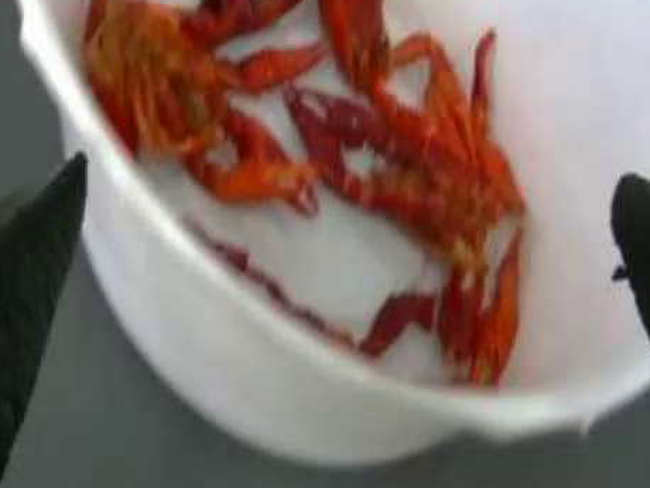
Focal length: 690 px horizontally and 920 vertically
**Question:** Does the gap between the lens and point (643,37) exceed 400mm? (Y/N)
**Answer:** N

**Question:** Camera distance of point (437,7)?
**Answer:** Around 32cm

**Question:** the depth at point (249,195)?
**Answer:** Around 25cm

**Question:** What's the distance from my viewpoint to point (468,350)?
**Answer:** Around 26cm

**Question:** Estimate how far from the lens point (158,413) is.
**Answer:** Around 23cm

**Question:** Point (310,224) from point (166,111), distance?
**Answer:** Around 7cm

